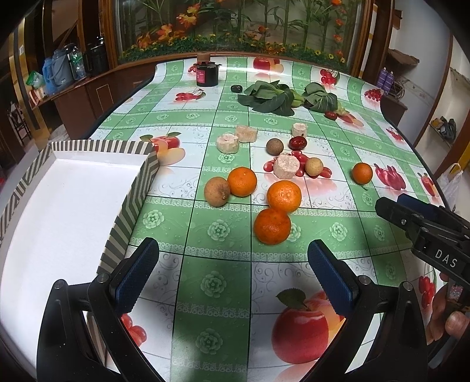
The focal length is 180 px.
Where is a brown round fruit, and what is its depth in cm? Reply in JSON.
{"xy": [216, 189], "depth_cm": 16.5}
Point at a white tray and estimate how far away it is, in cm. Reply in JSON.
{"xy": [79, 200], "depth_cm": 16.1}
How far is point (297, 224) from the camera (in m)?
0.171
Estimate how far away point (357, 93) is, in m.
0.427
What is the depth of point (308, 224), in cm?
17.2
